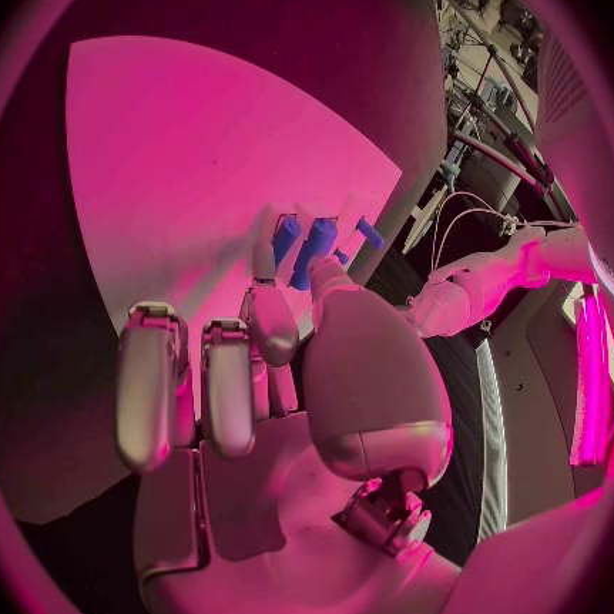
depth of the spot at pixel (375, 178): 22.1 cm
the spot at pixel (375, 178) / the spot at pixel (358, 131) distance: 9.2 cm
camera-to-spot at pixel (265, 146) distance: 9.3 cm
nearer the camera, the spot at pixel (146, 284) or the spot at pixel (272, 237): the spot at pixel (146, 284)
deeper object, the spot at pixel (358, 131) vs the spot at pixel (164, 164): the spot at pixel (358, 131)
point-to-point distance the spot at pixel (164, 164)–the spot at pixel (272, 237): 8.1 cm
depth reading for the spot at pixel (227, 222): 10.8 cm
